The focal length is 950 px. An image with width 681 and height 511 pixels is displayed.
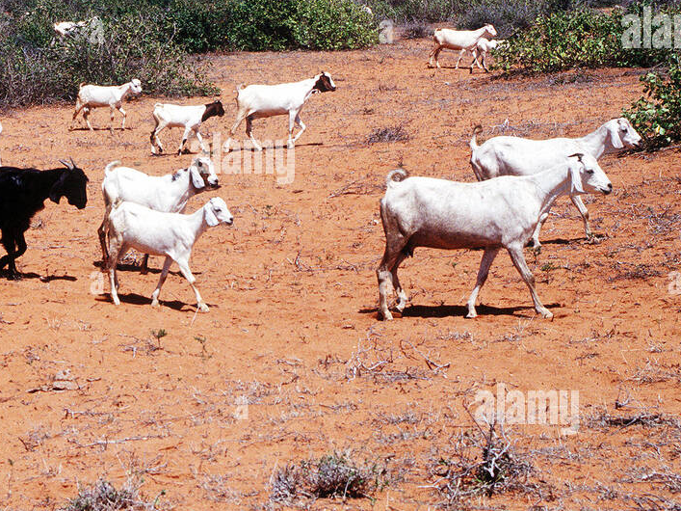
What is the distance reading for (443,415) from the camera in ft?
21.0

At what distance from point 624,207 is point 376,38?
2013 cm

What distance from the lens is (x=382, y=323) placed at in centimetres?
867

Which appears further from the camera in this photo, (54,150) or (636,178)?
(54,150)

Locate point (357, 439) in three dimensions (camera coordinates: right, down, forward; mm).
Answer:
(100, 1136, 6016)

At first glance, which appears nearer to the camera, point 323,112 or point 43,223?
point 43,223

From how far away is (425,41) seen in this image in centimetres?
3277

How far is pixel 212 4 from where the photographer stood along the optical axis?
3158 centimetres

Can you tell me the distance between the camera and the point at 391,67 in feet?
87.5

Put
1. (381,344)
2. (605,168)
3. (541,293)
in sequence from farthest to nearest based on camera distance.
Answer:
1. (605,168)
2. (541,293)
3. (381,344)

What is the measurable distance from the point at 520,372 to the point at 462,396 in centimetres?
72

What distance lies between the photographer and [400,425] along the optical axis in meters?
6.20

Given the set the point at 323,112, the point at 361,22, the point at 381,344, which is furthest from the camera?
the point at 361,22

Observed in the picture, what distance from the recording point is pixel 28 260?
35.7ft

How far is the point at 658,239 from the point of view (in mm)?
10776

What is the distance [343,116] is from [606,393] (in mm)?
13726

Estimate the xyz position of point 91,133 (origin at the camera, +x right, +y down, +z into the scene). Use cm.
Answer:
(-507, -248, 1894)

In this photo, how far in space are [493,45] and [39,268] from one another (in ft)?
59.7

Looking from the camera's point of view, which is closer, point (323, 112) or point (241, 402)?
point (241, 402)

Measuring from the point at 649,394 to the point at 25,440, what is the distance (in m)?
4.15

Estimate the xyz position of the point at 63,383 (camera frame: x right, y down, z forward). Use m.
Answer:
(-2.01, 0.93, 6.79)

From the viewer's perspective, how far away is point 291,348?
7949 mm

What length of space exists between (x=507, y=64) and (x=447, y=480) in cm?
1898
